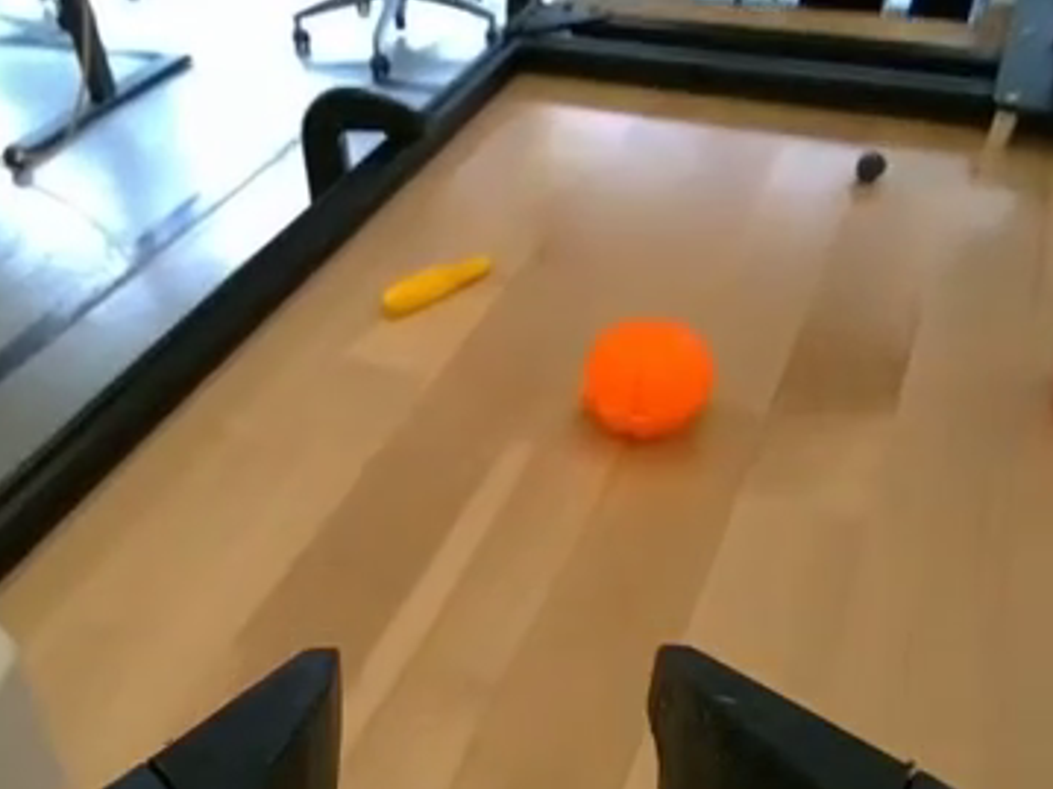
> Width across the dimpled orange ball at [646, 365], please.
5.1 cm
> Tell me how far into the scene the dimpled orange ball at [646, 365] sits, measured from the camera.
37.9 cm
